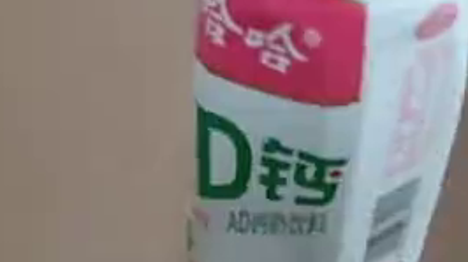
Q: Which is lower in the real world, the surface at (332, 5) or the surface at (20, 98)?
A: The surface at (20, 98) is lower.
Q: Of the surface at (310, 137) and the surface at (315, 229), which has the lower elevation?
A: It's the surface at (315, 229).
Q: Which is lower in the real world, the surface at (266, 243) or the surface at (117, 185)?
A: It's the surface at (117, 185).
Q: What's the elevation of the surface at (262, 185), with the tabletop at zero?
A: Its height is 107mm.
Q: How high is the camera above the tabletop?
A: The camera is at 220mm.
